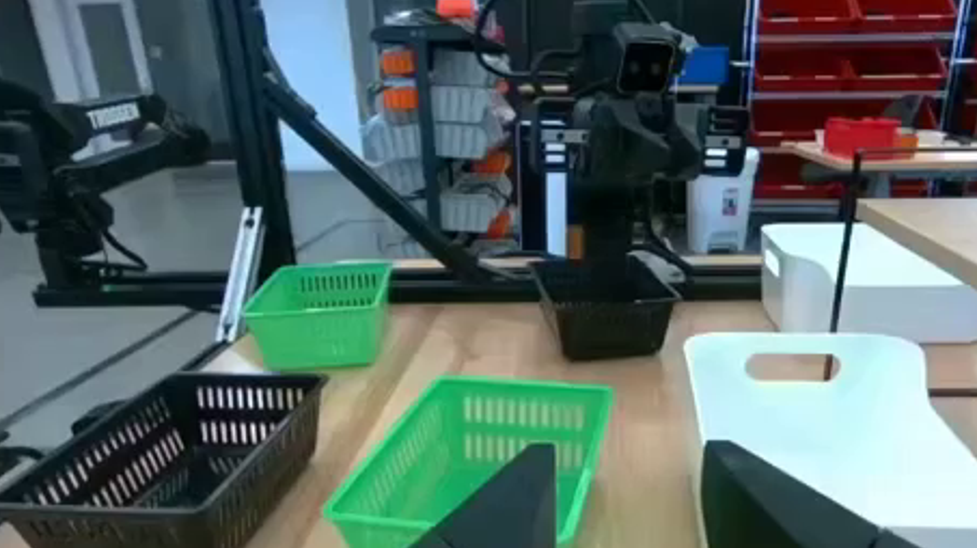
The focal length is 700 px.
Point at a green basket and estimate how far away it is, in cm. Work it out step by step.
Pixel: (328, 331)
Edge pixels: (244, 317), (387, 317)
Size in pixels = 387 - 244 = 143 px
Physical size: about 11.2 cm
Distance = focal length * physical size / size in pixels = 700 * 11.2 / 143 = 54.8 cm
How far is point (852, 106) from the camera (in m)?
3.634
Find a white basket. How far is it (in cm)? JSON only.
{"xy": [850, 432], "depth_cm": 42.5}
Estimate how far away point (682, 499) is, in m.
0.409
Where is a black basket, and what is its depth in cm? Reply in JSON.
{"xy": [160, 514], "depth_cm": 31.5}
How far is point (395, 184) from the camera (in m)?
2.806
